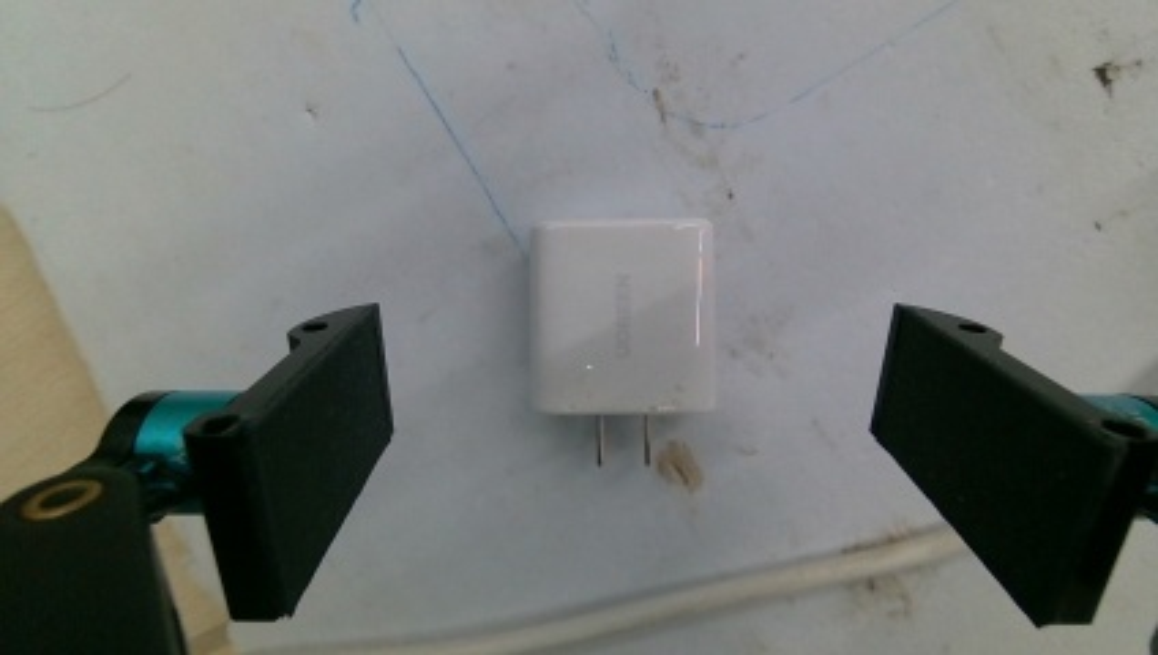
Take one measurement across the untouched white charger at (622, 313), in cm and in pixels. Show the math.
True size ≈ 4.8 cm
Edge pixels: (622, 219), (622, 413)
Size in the image = 413 - 219 = 194 px
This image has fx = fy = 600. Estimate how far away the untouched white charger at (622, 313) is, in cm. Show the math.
Depth = focal length × true size / size in the image = 600 × 4.8 / 194 = 14.8 cm
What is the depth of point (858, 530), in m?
0.171
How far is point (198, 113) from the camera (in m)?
0.179
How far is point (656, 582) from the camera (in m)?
0.173
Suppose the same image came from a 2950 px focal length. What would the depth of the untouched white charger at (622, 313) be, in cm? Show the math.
Depth = focal length × true size / size in the image = 2950 × 4.8 / 194 = 73.0 cm
